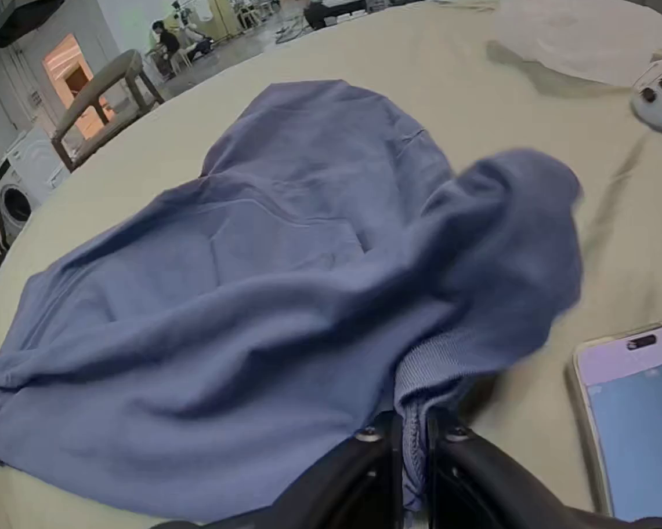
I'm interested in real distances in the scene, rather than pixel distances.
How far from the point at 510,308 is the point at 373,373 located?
0.056m

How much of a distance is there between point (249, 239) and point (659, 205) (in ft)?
0.851

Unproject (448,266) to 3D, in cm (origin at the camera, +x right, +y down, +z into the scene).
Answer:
(4.0, 0.1, 10.9)

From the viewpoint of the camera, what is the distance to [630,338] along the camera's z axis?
0.324 feet

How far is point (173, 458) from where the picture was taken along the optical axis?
135 millimetres

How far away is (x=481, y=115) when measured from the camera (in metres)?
0.239

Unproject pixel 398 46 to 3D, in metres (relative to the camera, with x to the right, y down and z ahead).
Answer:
(0.083, -0.333, 0.425)

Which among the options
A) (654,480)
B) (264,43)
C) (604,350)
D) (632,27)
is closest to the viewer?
(654,480)

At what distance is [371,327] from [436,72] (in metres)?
0.326

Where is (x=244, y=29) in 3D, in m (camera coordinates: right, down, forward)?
(-2.235, -5.048, 6.046)

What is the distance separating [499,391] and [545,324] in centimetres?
4.0

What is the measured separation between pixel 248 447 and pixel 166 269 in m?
0.144

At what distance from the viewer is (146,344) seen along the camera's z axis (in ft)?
0.550

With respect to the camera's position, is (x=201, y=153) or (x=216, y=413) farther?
(x=201, y=153)

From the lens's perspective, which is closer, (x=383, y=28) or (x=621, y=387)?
(x=621, y=387)

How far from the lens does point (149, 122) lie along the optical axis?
722mm

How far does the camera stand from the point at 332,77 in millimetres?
404

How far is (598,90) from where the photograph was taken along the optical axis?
8.44 inches

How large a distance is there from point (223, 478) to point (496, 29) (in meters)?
0.489

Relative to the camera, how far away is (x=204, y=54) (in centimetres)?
592.9

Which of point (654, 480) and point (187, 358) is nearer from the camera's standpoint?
point (654, 480)

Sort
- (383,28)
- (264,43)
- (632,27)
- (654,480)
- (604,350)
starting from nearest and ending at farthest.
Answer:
1. (654,480)
2. (604,350)
3. (632,27)
4. (383,28)
5. (264,43)

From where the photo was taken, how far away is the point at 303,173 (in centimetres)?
22.1
